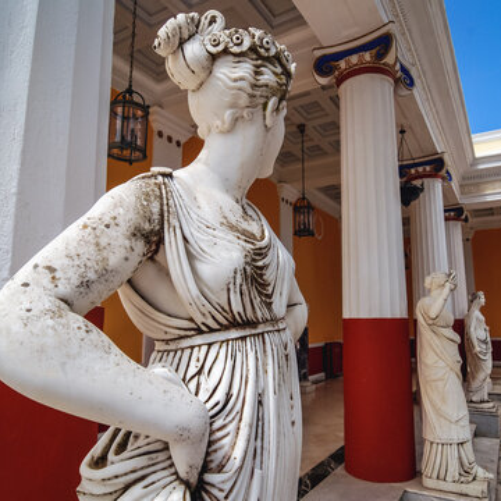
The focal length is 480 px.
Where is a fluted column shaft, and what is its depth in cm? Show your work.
Location: (372, 259)
Endpoints: (363, 38), (380, 480)
Span in pixels = sqrt((380 - 363)^2 + (480 - 38)^2) = 442 px
Physical span: about 393.2 cm
Distance from the camera = focal length * physical span / span in pixels = 480 * 393.2 / 442 = 427.0 cm
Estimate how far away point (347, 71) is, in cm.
454.0
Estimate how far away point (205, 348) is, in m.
1.535
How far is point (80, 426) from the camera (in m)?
1.764
